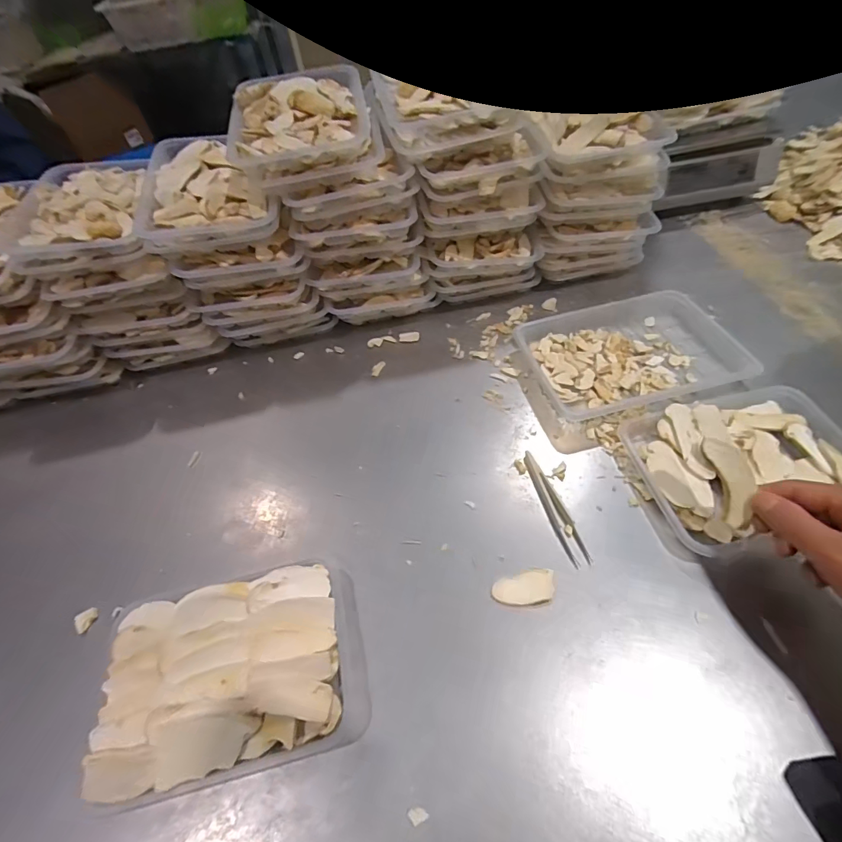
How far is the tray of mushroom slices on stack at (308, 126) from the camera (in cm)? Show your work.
Edge pixels: (228, 126), (371, 126)
True span across the line of sight ≈ 14.6 cm
Span in the image = 371 − 228 = 143 px
Focal length ≈ 430 px
Depth = focal length × true span ÷ span in the image = 430 × 14.6 ÷ 143 = 43.9 cm
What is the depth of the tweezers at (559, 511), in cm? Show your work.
Edge pixels: (526, 451), (579, 566)
True span across the line of sight ≈ 11.1 cm
Span in the image = √((579 − 526)² + (566 − 451)²) = 127 px
Depth = focal length × true span ÷ span in the image = 430 × 11.1 ÷ 127 = 37.6 cm
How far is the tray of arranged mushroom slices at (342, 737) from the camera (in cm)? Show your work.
Edge pixels: (85, 805), (368, 726)
True span across the line of sight ≈ 21.8 cm
Span in the image = √((368 − 85)² + (805 − 726)²) = 294 px
Depth = focal length × true span ÷ span in the image = 430 × 21.8 ÷ 294 = 31.9 cm
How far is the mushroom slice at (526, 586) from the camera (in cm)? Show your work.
Edge pixels: (491, 595), (554, 584)
True span across the line of sight ≈ 5.1 cm
Span in the image = √((554 − 491)² + (595 − 584)²) = 64 px
Depth = focal length × true span ÷ span in the image = 430 × 5.1 ÷ 64 = 34.3 cm
